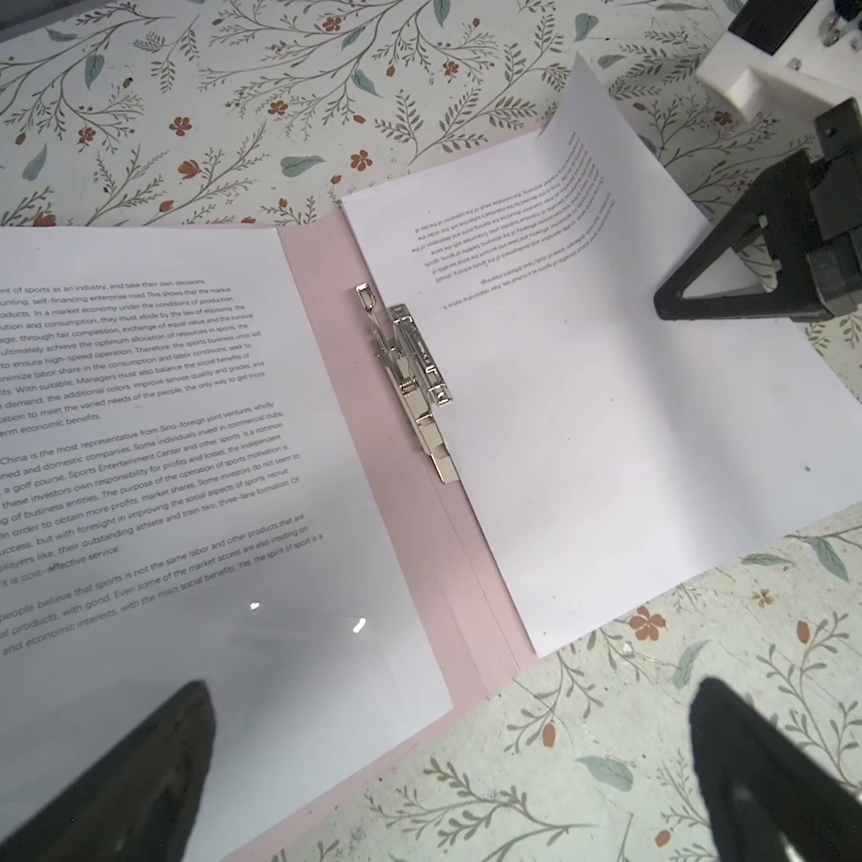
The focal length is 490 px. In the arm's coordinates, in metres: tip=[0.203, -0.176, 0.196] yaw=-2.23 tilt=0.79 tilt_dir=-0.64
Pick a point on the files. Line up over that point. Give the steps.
Files: at (96, 447)
Spot straight below the gripper: (450, 642)
Error right in the picture ≈ -0.171 m
Error up in the picture ≈ 0.087 m
Picture right, in the arm's axes = (cos(yaw), sin(yaw)) = (cos(-2.23), sin(-2.23)) = (-0.612, -0.790)
Picture up, in the arm's axes = (-sin(yaw), cos(yaw)) = (0.790, -0.612)
Move = error right · picture right + error up · picture up = -0.171 · (-0.612, -0.790) + 0.087 · (0.790, -0.612) = (0.173, 0.082) m
Target = tip + move = (0.203, -0.176) + (0.173, 0.082) = (0.376, -0.094) m
Length of the move = √(0.173² + 0.082²) = 0.191 m
Lined up before the move (within 0.02 m)? 0.191 ≥ 0.02, so no
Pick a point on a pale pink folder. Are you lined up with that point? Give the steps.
Pale pink folder: at (328, 313)
Spot straight below the gripper: (450, 642)
Error right in the picture ≈ -0.078 m
Error up in the picture ≈ 0.186 m
Picture right, in the arm's axes = (cos(yaw), sin(yaw)) = (cos(-2.23), sin(-2.23)) = (-0.612, -0.790)
Picture up, in the arm's axes = (-sin(yaw), cos(yaw)) = (0.790, -0.612)
Move = error right · picture right + error up · picture up = -0.078 · (-0.612, -0.790) + 0.186 · (0.790, -0.612) = (0.195, -0.052) m
Target = tip + move = (0.203, -0.176) + (0.195, -0.052) = (0.398, -0.228) m
Length of the move = √(0.195² + (-0.052)²) = 0.202 m
Lined up (within 0.02 m)? 0.202 ≥ 0.02, so no
